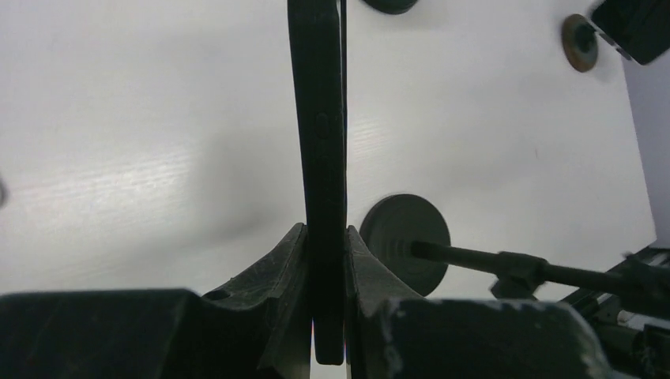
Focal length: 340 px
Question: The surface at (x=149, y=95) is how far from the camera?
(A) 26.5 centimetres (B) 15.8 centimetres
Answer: A

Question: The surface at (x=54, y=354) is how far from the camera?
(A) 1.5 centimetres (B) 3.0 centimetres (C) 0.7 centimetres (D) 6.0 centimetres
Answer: B

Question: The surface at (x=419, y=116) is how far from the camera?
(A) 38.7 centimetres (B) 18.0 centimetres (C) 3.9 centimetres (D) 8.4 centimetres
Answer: A

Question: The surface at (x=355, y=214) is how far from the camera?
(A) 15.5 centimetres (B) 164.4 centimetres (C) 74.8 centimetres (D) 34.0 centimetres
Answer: D

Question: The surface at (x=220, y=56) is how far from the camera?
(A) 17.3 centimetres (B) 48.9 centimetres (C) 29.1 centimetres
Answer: C

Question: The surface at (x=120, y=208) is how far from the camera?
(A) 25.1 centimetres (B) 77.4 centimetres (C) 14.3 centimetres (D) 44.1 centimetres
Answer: A

